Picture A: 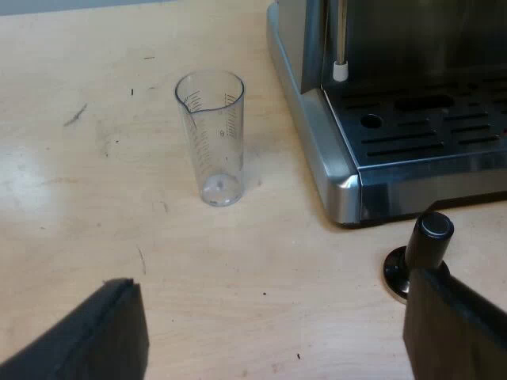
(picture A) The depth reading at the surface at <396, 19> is 41.5 cm.
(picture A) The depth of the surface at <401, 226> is 41.7 cm.
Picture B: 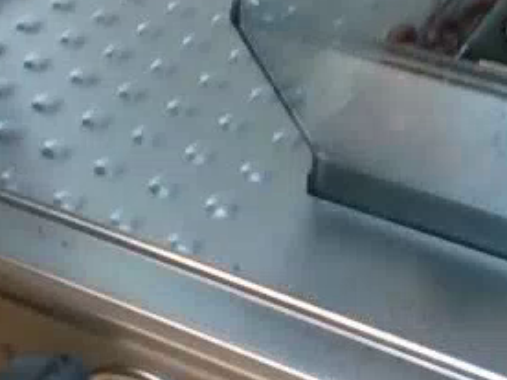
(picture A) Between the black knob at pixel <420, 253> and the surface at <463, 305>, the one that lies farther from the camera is the black knob at pixel <420, 253>.
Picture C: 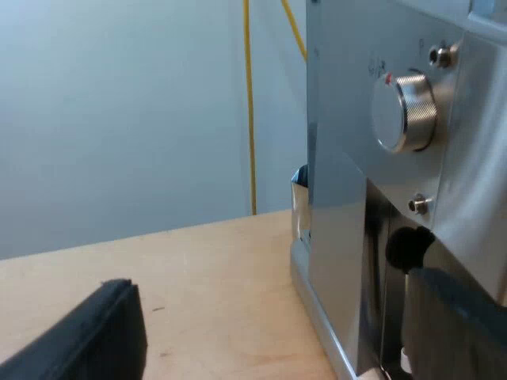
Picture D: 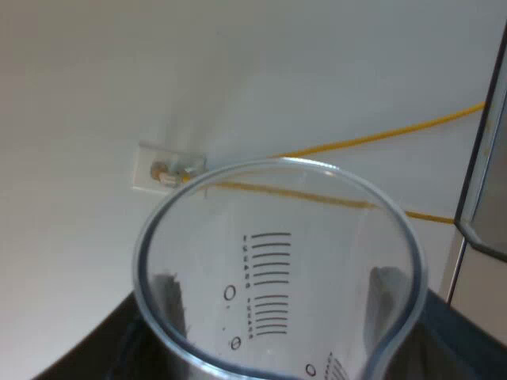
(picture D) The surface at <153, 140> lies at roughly 79.8 cm from the camera.
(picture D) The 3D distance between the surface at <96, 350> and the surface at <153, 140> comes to 74.1 cm.
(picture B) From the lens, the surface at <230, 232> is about 28.4 cm away.
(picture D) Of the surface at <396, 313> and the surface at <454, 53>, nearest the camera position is the surface at <396, 313>.
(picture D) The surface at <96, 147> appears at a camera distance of 78.0 cm.
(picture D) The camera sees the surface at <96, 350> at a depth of 8.3 cm.
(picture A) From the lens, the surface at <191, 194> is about 44.2 cm away.
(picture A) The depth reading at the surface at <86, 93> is 54.4 cm.
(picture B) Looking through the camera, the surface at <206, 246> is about 27.9 cm away.
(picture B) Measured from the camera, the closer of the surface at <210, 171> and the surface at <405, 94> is the surface at <405, 94>.
